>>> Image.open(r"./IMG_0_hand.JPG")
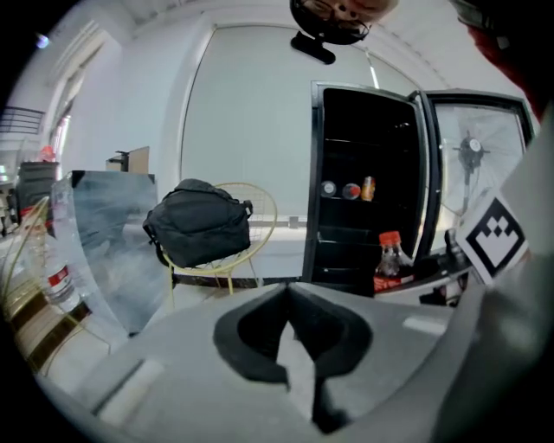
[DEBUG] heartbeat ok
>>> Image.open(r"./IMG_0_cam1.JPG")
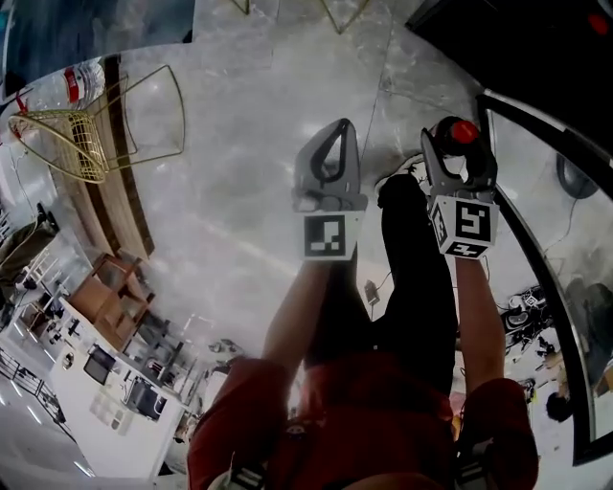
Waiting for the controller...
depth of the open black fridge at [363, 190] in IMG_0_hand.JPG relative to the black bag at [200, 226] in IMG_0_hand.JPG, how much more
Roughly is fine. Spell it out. Nineteen centimetres.
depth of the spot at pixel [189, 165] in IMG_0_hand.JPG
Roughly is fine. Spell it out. Eighty-four centimetres.
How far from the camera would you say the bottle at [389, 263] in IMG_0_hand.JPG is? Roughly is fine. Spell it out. Fourteen centimetres.
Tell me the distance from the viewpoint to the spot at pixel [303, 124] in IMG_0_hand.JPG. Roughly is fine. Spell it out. Eighty-seven centimetres.
